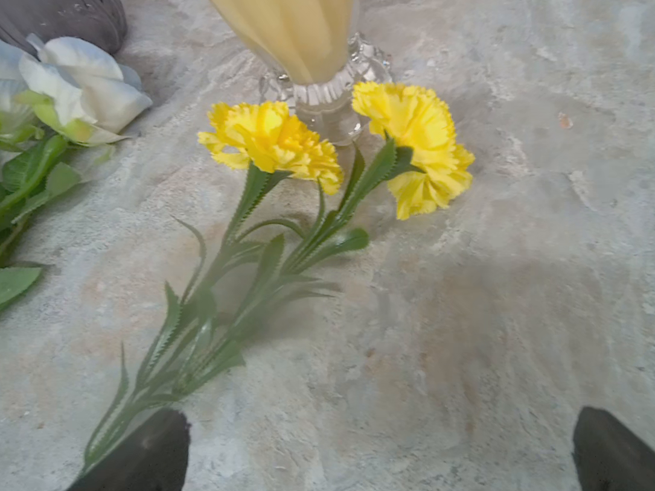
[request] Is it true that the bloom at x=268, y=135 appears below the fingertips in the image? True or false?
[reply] False.
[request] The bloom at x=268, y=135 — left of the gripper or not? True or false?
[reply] true
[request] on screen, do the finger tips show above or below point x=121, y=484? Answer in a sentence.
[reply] The finger tips appear above point x=121, y=484 in the frame.
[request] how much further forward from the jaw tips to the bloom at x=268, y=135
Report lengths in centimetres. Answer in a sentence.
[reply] The along-axis distance from the fingertips to the bloom at x=268, y=135 works out to 12.9 centimetres.
